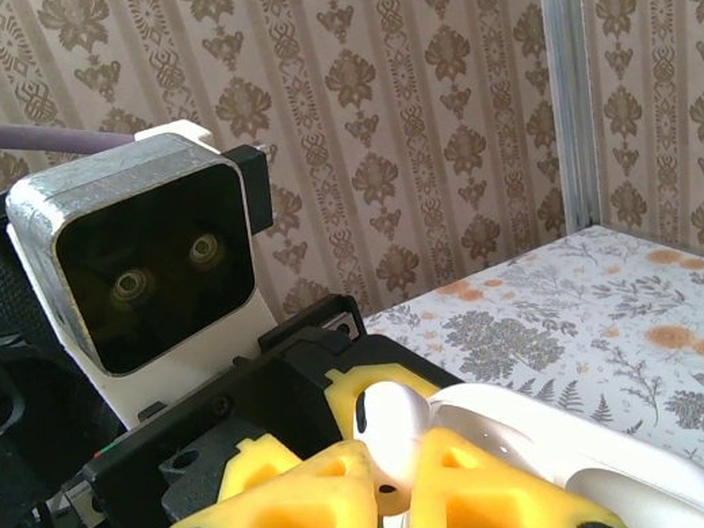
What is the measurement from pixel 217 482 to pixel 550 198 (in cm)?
80.9

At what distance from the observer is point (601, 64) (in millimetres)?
720

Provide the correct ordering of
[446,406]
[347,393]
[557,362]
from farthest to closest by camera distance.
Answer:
[557,362], [347,393], [446,406]

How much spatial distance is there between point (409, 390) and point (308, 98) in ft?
2.07

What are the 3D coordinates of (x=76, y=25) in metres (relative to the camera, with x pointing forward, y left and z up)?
(0.583, 0.296, 0.258)

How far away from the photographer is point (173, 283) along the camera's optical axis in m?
0.14

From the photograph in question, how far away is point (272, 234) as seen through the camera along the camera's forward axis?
2.333 feet

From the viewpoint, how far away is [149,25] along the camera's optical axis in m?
0.60

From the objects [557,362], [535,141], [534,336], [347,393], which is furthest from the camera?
[535,141]

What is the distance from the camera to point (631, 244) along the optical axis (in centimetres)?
69.1

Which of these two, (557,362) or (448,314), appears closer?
(557,362)

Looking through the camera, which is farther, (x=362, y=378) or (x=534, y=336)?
(x=534, y=336)

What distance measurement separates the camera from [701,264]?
0.60 m

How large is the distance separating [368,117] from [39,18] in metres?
0.38

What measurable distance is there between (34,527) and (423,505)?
1.386 ft

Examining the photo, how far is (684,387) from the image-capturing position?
1.402 feet

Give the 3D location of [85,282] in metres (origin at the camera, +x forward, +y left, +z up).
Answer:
(0.118, 0.058, -0.004)

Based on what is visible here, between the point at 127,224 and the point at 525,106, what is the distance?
0.75m

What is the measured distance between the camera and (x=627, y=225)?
77.6cm

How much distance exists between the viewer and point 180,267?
134mm

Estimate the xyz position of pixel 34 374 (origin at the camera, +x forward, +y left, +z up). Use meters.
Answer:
(0.200, 0.116, -0.041)

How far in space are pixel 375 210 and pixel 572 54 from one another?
0.36 meters
